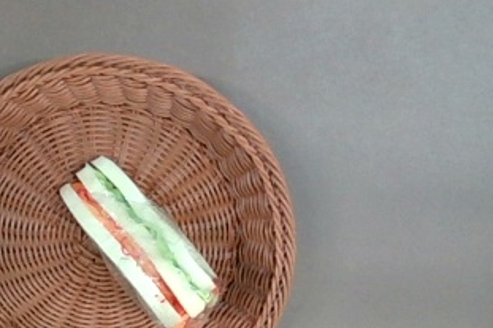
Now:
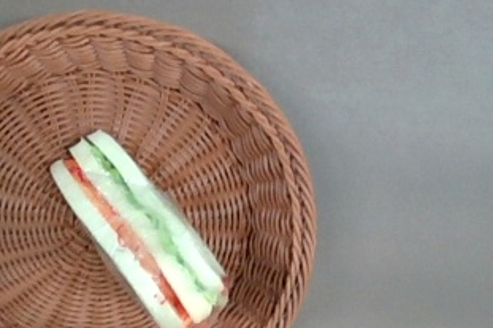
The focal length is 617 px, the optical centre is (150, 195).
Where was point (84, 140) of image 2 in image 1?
[89, 165]
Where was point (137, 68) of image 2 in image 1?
[132, 101]
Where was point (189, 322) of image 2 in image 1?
[186, 317]
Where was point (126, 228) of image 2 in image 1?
[128, 240]
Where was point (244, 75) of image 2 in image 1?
[226, 103]
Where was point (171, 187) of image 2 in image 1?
[167, 204]
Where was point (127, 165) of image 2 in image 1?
[127, 185]
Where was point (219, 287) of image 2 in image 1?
[211, 286]
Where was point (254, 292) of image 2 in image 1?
[244, 294]
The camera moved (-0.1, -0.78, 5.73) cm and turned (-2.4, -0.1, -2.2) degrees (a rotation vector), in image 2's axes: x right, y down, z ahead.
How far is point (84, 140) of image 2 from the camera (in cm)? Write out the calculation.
Same point in image 1: (89, 165)
Lens distortion: small
Corrected for the turn = (89, 165) rotated by (2.4, 0.1, 2.2) degrees = (92, 137)
Disparity in x = 92 - 84 = 8 px, too small to triangulate
Estimated depth ~ 41.8 cm
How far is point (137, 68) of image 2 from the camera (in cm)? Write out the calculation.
Same point in image 1: (132, 101)
Lens distortion: small
Corrected for the turn = (132, 101) rotated by (2.4, 0.1, 2.2) degrees = (137, 74)
Disparity in y = 74 - 68 = 6 px, too small to triangulate
Estimated depth ~ 42.1 cm
